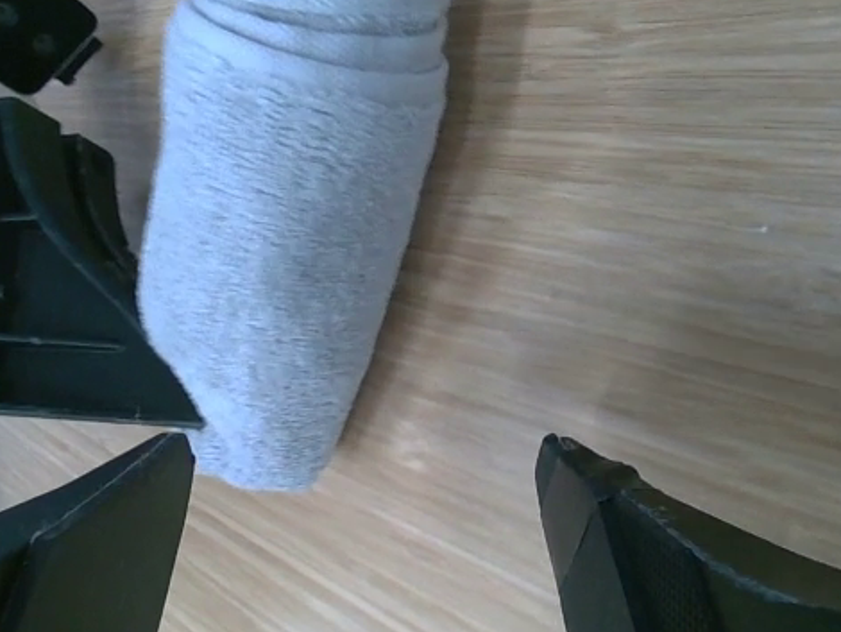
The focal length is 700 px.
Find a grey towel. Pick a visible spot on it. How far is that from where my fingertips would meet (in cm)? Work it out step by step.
Where the fingertips would meet: pixel (359, 458), depth ≈ 14.9 cm
Grey towel: pixel (305, 65), depth ≈ 14.2 cm
Ahead = object depth − fingertip depth = 14.2 − 14.9 = -0.7 cm
Right of the fingertips ≈ -1.1 cm
Down from the fingertips ≈ -8.1 cm
Distance = √(ahead² + right² + down²) = √((-0.7)² + (-1.1)² + (-8.1)²) = 8.2 cm
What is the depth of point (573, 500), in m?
0.130
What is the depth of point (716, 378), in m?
0.148
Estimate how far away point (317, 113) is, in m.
0.147
